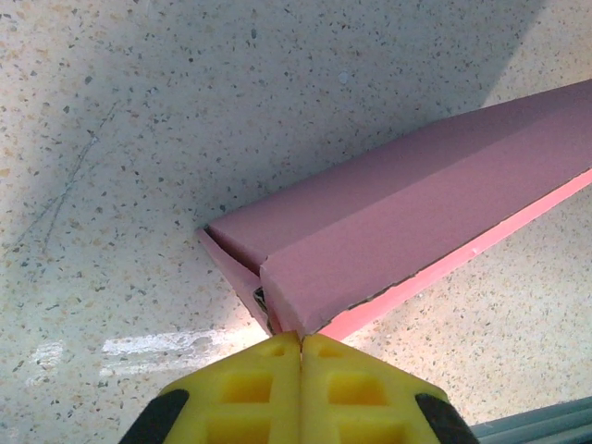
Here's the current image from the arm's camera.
Operator: Looking at this photo, what's the depth of point (x=496, y=258)?
Robot: Approximately 31.3 cm
Operator: Checking: how far is point (x=83, y=171) from my camera right now?
Robot: Approximately 18.9 cm
Operator: Which of the two, point (x=415, y=366) or point (x=178, y=359), is further from the camera?
Robot: Point (x=415, y=366)
Operator: Report the depth value at point (x=380, y=137).
Robot: Approximately 25.5 cm
Operator: depth from camera for point (x=226, y=13)
Robot: Approximately 20.6 cm
Operator: Estimate how far point (x=415, y=366) lies from point (x=380, y=137) in the physical scene.
Robot: Approximately 18.7 cm
Operator: Distance of point (x=82, y=133) from camera < 14 cm? Return a boolean.
Robot: False
